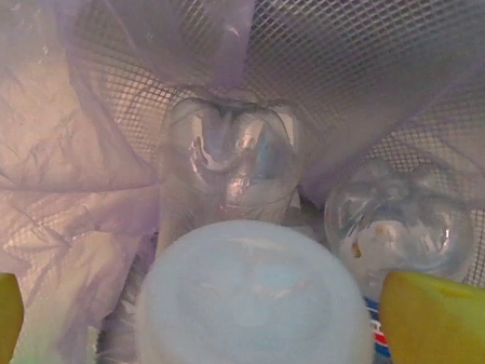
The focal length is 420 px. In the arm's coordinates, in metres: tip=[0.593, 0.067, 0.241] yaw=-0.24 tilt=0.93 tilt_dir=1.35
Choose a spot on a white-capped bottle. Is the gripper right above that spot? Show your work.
White-capped bottle: pixel (255, 306)
Going straight down, the gripper lands at: (200, 295)
Offset right in the image: about 0.012 m
Offset up in the image: about -0.002 m
Image right, in the arm's axes = (cos(yaw), sin(yaw)) = (cos(-0.24), sin(-0.24)) = (0.971, -0.238)
Image up, in the arm's axes = (-sin(yaw), cos(yaw)) = (0.238, 0.971)
Move = offset right * image right + offset up * image up = 0.012 * (0.971, -0.238) + (-0.002) * (0.238, 0.971) = (0.011, -0.005) m
Target = tip + move = (0.593, 0.067) + (0.011, -0.005) = (0.604, 0.062) m
Length of the move = sqrt(0.011^2 + (-0.005)^2) = 0.012 m
Lined up (within 0.02 m)? 0.012 < 0.02, so yes
